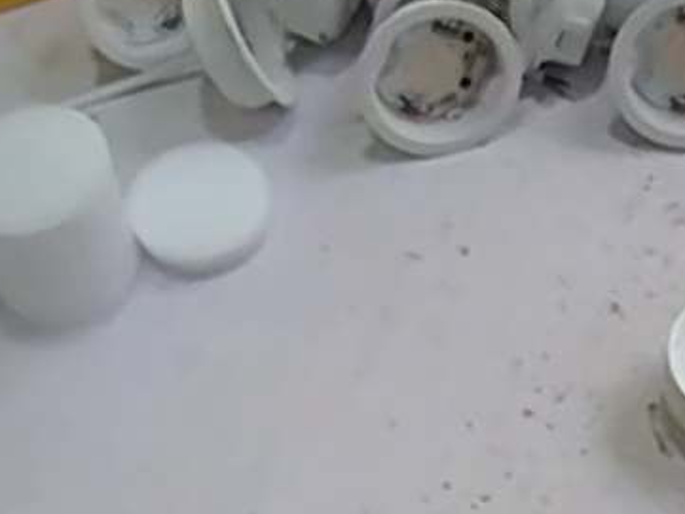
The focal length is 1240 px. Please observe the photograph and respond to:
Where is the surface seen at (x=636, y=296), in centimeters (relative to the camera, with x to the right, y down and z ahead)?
(12.2, 1.7, 51.0)

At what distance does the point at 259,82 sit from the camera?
1.829ft

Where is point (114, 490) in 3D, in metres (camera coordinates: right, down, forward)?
(-0.086, 0.089, 0.492)

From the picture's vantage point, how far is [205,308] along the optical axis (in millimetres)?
531

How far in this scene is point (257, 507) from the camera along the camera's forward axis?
0.482m

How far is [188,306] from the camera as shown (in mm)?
532

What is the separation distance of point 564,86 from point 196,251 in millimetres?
187

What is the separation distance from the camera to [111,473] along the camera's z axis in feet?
1.628

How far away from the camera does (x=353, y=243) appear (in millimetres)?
544

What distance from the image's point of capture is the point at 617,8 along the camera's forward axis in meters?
0.578

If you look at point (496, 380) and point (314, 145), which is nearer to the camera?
point (496, 380)

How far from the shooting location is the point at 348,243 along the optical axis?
0.544m

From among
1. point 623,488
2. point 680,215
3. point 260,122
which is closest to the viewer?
point 623,488

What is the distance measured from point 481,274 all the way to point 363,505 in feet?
0.372

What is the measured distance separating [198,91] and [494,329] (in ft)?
0.629

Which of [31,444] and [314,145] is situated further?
[314,145]

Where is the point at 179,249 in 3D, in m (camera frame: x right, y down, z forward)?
(-0.069, -0.003, 0.546)

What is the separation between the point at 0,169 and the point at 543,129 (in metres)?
0.236

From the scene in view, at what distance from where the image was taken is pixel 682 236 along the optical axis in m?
0.524

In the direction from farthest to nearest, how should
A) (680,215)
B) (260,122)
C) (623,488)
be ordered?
(260,122) > (680,215) > (623,488)

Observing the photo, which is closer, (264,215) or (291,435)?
(291,435)

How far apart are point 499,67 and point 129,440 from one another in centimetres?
22.6

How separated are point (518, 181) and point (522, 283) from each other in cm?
5.5
